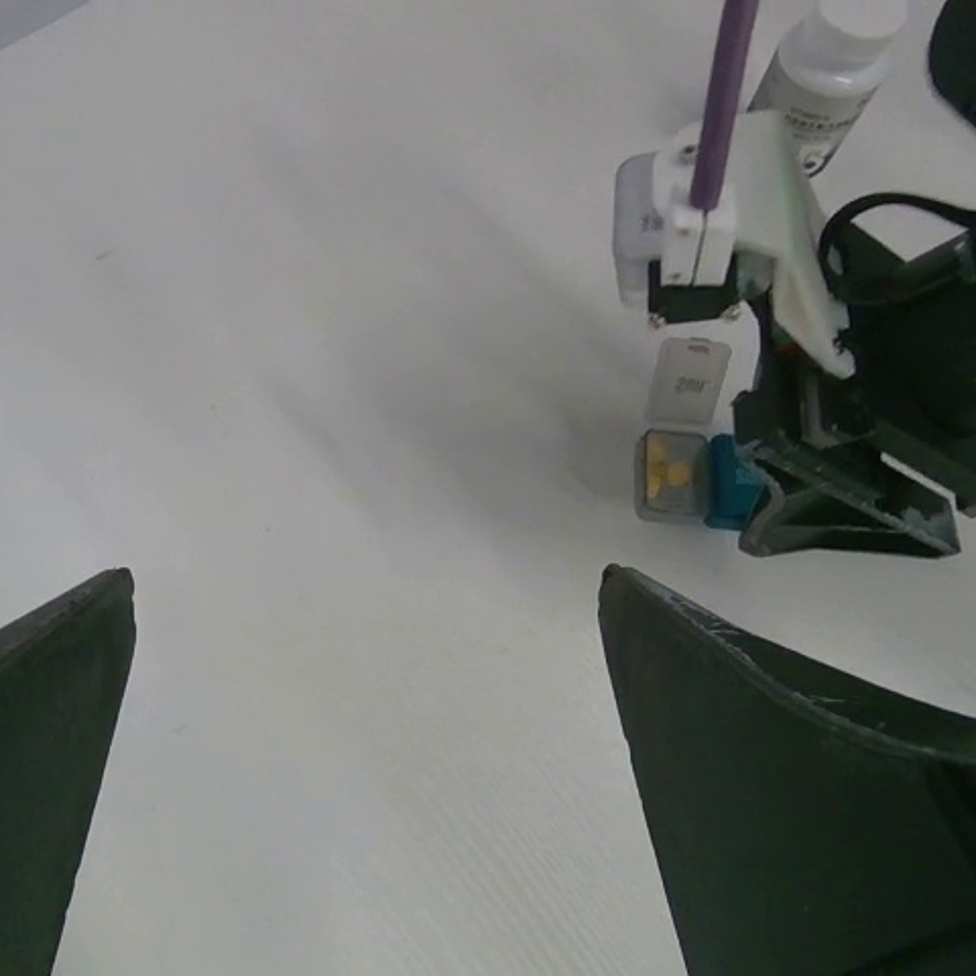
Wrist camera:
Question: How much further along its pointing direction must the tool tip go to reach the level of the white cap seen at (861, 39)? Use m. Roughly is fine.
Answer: 0.29 m along the approach axis.

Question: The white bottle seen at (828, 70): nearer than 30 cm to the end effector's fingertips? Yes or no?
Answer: no

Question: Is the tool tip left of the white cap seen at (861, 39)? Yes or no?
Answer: yes

